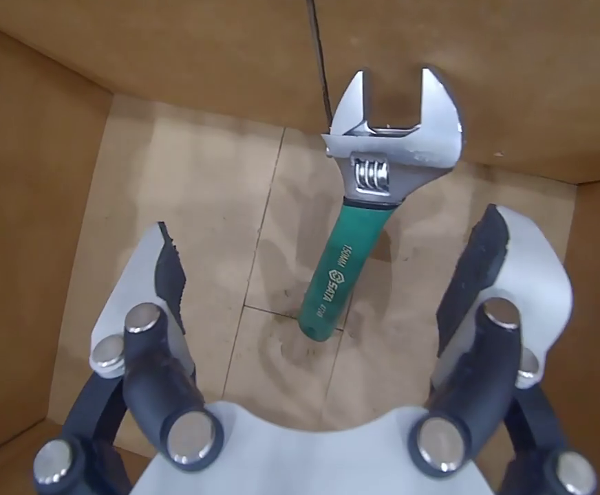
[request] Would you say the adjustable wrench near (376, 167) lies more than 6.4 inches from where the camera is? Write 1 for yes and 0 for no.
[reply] 0
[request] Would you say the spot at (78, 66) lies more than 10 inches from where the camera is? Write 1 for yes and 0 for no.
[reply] 0
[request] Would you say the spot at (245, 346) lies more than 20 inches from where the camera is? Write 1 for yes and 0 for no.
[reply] 0
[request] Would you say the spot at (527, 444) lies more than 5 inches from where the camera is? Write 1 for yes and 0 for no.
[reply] 0
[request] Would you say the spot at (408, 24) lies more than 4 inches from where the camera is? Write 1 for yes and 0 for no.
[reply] 0
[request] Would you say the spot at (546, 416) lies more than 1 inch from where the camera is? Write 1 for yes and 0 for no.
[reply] 1
